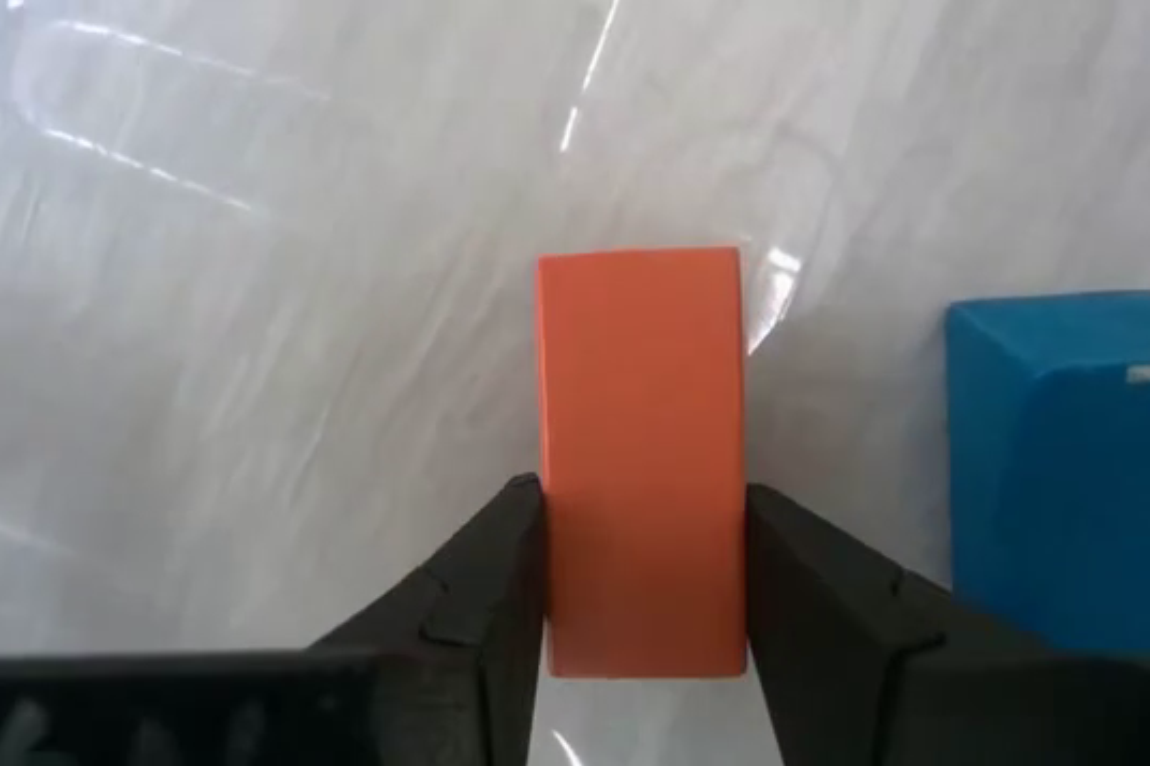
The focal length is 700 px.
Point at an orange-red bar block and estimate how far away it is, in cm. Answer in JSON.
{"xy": [642, 352], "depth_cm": 9.4}
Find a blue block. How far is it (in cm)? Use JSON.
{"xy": [1103, 380], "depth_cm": 8.4}
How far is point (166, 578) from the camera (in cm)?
11.4
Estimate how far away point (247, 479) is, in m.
0.111
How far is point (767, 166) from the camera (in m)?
0.101
